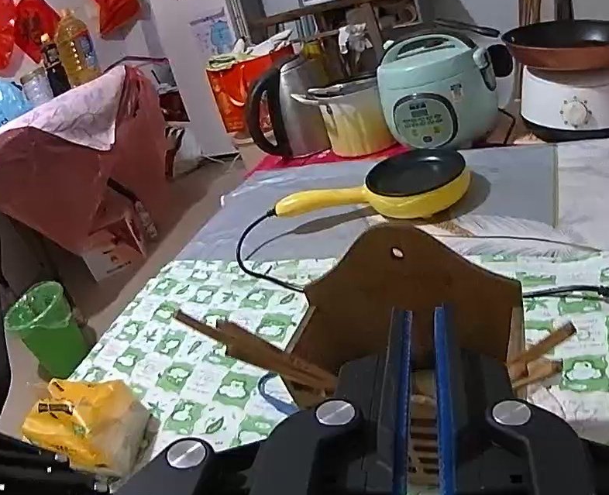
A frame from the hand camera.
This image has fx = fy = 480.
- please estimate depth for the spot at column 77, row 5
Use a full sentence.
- From where the picture was taken, the spot at column 77, row 5 is about 95.7 in away.
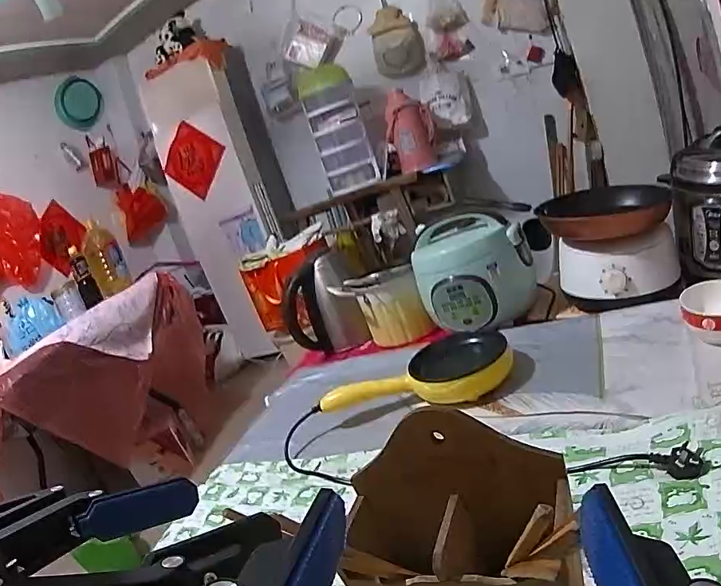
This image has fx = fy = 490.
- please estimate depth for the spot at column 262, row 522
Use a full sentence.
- From where the picture was taken, the spot at column 262, row 522 is about 6.2 in away.
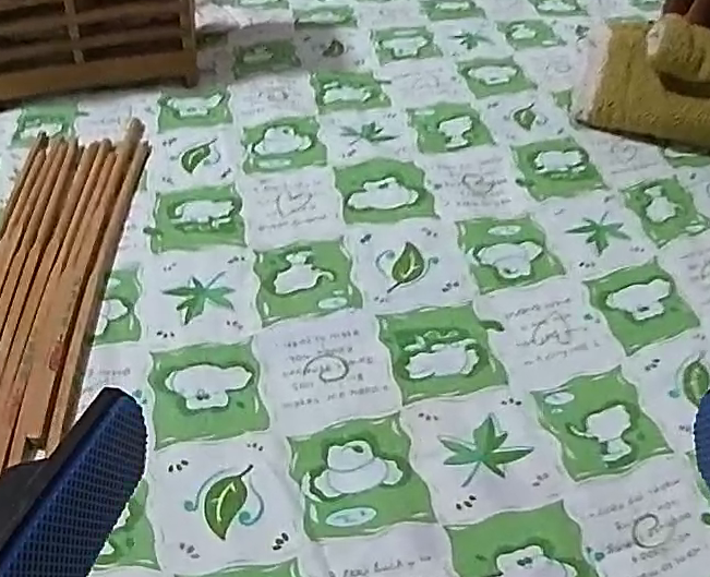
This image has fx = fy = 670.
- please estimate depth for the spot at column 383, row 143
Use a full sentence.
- From where the picture was taken, the spot at column 383, row 143 is about 13.8 in away.
